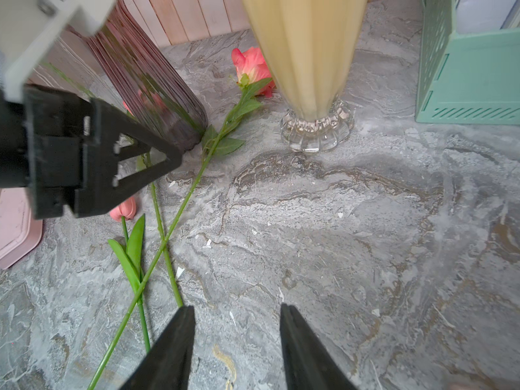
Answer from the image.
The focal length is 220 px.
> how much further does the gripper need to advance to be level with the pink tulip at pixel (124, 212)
21.2 centimetres more.
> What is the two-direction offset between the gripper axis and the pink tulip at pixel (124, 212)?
To center the pink tulip at pixel (124, 212) on the tool axis, the gripper moves 17.1 centimetres left and 8.1 centimetres down.
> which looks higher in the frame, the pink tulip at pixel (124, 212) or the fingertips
In the frame, the pink tulip at pixel (124, 212) appears higher than the fingertips.
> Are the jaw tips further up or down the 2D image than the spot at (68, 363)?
In the 2D image, the jaw tips appear further up.
